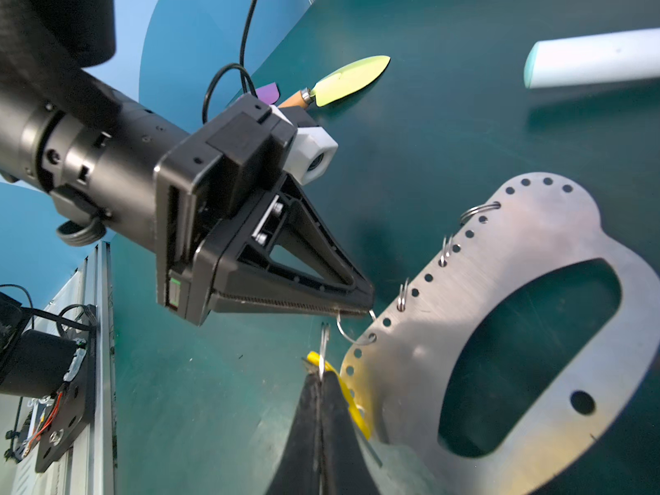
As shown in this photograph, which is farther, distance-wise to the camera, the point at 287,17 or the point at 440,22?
the point at 287,17

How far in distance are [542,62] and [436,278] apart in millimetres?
138

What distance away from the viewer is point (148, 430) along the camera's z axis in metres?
0.241

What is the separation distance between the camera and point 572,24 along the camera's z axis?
0.682 ft

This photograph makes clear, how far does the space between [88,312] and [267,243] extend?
1.382ft

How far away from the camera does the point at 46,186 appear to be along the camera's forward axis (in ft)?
0.392

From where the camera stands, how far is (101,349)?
34.9 centimetres

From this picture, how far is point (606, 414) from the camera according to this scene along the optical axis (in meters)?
0.117

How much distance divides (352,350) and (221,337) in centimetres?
13.5

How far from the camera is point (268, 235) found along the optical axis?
0.130 m

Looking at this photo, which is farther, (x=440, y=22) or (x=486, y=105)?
(x=440, y=22)

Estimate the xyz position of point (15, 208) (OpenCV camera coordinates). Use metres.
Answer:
(-0.576, -0.066, 0.479)

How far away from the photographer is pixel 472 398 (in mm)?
139

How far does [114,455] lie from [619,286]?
37.6cm

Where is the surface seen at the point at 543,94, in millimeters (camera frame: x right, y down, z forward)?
(148, -100, 193)

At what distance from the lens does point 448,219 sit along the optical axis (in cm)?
18.7

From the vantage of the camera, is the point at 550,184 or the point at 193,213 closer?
the point at 193,213
